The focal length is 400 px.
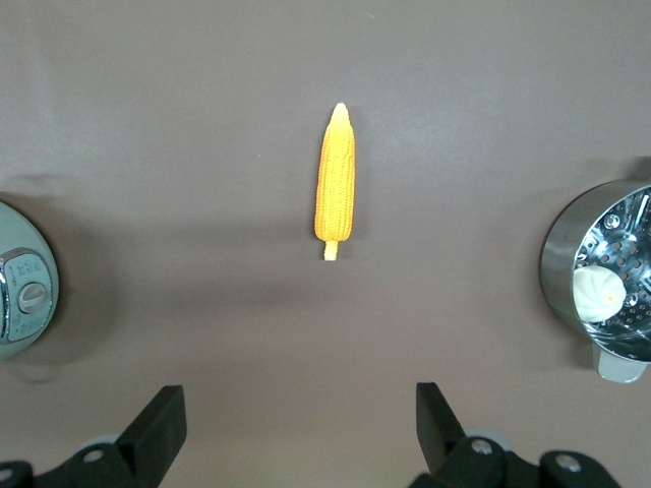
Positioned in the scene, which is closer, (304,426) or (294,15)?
(294,15)

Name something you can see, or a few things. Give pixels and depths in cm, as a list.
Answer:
- steamer pot [556,260]: 52.0 cm

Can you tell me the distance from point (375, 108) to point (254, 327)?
36.0cm

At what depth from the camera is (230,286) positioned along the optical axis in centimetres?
58.1

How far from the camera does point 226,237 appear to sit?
1.865 feet

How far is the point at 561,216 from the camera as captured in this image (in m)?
0.54

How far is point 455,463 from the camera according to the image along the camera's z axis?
0.10m

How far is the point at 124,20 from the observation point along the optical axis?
51.8cm

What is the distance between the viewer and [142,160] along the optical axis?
1.809ft

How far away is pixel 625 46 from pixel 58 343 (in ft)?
2.98

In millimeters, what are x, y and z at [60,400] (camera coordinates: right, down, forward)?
(-428, 247, 623)

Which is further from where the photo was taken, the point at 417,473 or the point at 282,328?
the point at 417,473

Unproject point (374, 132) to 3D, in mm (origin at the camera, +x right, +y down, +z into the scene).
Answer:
(64, -154, 536)

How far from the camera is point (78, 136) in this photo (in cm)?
54.8

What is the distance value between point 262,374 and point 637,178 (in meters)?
0.60

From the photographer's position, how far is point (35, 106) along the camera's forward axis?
54.2 cm

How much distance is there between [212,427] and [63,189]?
42.5 centimetres

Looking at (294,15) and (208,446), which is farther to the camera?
(208,446)
